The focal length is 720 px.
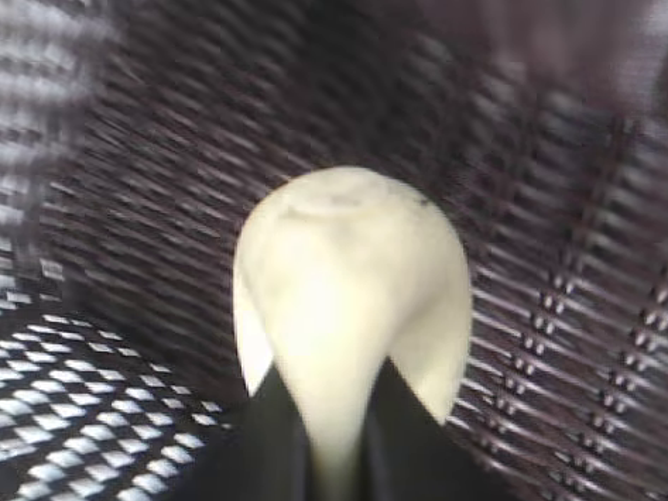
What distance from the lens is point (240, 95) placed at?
0.21m

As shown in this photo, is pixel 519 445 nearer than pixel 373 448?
No

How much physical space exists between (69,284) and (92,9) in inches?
3.40

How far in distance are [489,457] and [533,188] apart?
0.07 meters

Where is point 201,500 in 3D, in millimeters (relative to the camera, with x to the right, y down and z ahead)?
(-13, 25, 75)

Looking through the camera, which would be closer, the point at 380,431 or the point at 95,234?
the point at 380,431

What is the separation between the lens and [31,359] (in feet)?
0.69

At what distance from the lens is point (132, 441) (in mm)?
202

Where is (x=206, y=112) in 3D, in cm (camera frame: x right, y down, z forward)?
(-3.9, -4.2, 21.6)

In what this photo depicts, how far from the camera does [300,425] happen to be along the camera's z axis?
9.2 centimetres

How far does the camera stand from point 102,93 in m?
0.22

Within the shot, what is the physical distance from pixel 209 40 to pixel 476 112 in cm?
8.3

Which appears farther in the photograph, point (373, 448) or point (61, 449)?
point (61, 449)

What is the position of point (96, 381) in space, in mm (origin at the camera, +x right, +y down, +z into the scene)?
(-69, 38, 214)

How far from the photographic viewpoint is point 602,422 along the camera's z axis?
0.19 meters

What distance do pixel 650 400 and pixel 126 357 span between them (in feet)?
0.48

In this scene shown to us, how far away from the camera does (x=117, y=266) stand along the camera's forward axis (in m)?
0.23

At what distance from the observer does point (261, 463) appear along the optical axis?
8.1cm

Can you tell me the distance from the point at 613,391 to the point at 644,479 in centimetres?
2.3

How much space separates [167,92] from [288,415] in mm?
152

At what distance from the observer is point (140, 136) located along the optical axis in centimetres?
22.3
